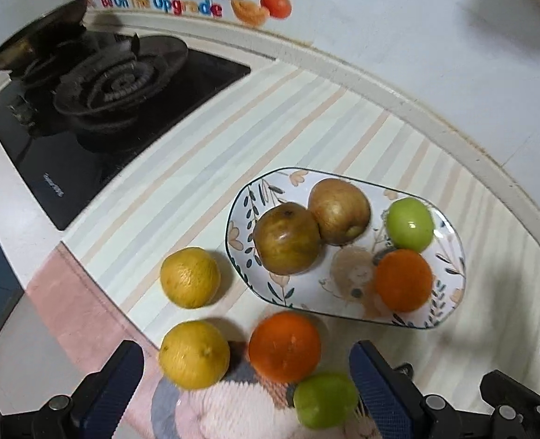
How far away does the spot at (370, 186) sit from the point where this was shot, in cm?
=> The spot at (370, 186) sits about 32.2cm away.
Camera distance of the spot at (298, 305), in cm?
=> Maybe 25.5cm.
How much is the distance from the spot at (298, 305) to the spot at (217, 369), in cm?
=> About 9.6cm.
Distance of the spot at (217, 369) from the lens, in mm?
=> It's 201mm away.
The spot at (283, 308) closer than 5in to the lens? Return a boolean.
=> False
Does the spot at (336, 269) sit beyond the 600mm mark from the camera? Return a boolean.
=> False
